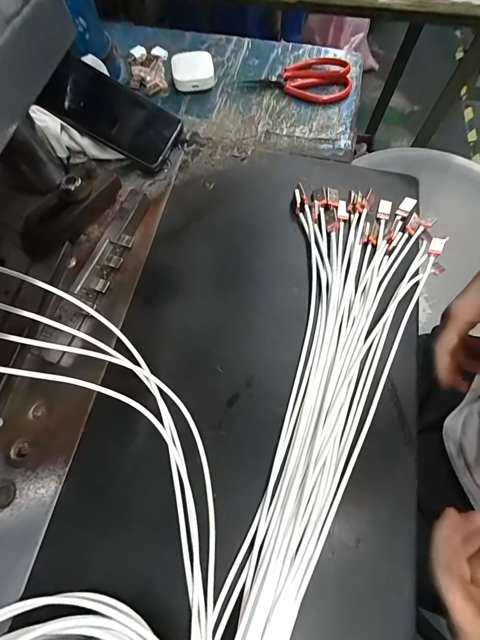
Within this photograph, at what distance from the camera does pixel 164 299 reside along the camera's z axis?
286mm

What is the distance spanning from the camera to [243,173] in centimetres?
32.9

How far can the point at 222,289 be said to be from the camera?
11.47 inches

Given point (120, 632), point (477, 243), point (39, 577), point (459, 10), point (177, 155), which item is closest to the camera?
point (120, 632)

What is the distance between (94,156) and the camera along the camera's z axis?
1.067 feet

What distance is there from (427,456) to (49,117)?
0.674 meters

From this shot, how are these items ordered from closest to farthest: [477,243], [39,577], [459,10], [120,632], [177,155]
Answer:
[120,632]
[39,577]
[177,155]
[459,10]
[477,243]

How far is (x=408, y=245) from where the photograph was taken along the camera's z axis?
29.3 cm

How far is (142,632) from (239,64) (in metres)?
0.562

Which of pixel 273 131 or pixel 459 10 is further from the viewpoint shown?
pixel 459 10

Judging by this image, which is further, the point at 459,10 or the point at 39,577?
the point at 459,10

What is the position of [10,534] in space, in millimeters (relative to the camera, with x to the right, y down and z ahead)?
(-282, 264, 372)

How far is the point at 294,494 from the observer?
0.712 ft

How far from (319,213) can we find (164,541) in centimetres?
30.4

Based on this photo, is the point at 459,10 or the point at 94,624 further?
the point at 459,10

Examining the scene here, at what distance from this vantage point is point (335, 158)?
334 mm

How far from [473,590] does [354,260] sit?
300mm

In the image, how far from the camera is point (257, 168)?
0.330m

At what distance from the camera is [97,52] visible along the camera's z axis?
0.332m

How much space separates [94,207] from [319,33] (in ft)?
5.865

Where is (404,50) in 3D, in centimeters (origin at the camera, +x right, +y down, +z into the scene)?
(39.8, -65.4, 73.5)

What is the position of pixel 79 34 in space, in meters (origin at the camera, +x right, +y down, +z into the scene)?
(-0.165, -0.294, 0.312)

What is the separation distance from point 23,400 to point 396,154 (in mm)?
874
